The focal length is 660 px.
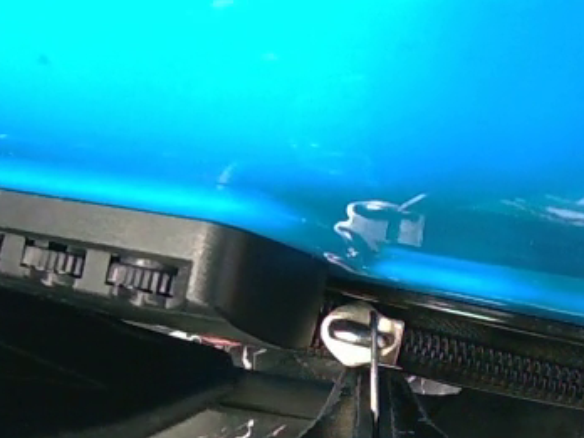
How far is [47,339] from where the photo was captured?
154 mm

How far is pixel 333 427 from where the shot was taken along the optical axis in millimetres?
100

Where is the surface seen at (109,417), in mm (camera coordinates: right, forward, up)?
(-38, 142, -42)

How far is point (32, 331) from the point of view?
6.09 inches

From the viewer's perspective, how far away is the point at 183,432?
0.279 meters

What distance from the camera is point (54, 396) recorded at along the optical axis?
0.138 m

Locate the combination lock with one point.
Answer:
[46,250]

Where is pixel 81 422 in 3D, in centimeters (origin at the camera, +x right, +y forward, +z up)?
(-4.3, 13.7, -4.2)

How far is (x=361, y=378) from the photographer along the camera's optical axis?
129mm

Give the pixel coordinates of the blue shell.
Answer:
[433,73]

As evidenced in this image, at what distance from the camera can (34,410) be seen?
5.25 inches

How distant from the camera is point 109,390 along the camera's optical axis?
14.8cm
